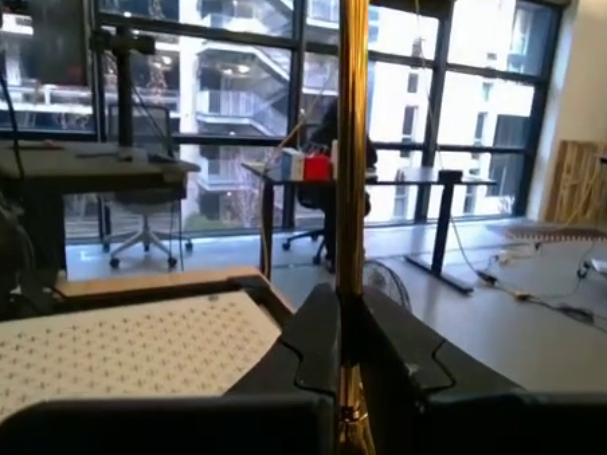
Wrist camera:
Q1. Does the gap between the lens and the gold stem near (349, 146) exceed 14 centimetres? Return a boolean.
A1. false

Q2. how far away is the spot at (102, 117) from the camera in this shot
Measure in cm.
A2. 336.7 centimetres

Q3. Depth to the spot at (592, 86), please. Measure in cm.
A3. 468.3 centimetres

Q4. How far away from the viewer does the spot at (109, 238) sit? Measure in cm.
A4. 347.3 centimetres

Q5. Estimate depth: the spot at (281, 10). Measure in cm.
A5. 371.2 centimetres

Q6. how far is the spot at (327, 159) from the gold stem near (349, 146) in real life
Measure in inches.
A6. 90.8 inches

